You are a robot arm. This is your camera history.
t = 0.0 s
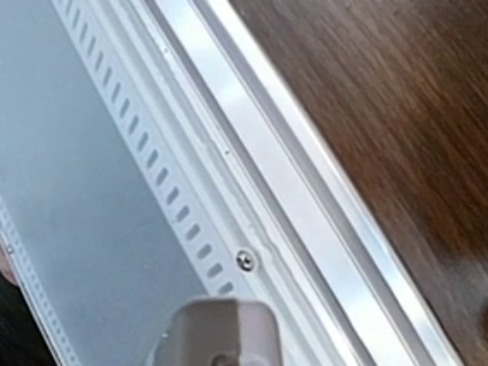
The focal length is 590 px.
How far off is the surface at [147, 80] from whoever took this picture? 28.4 cm
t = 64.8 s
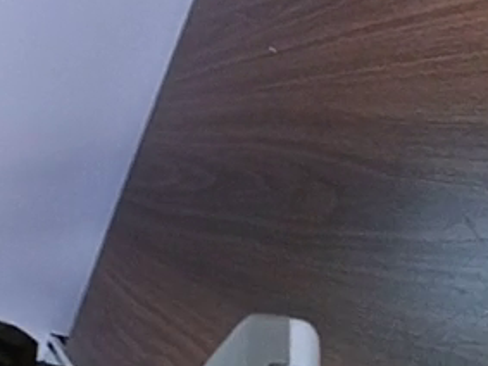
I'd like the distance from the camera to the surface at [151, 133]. 76.7 cm
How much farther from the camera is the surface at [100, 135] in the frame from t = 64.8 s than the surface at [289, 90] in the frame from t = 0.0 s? 61.1 cm
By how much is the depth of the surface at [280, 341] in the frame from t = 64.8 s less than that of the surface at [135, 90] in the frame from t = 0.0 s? 19.8 cm
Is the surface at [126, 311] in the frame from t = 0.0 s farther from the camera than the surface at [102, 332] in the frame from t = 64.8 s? No
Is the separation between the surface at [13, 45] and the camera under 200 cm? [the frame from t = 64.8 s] Yes
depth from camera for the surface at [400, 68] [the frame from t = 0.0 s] 17.3 cm
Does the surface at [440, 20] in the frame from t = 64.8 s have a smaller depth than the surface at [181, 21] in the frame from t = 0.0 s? No
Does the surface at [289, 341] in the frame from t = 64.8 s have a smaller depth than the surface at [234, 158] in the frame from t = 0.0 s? Yes
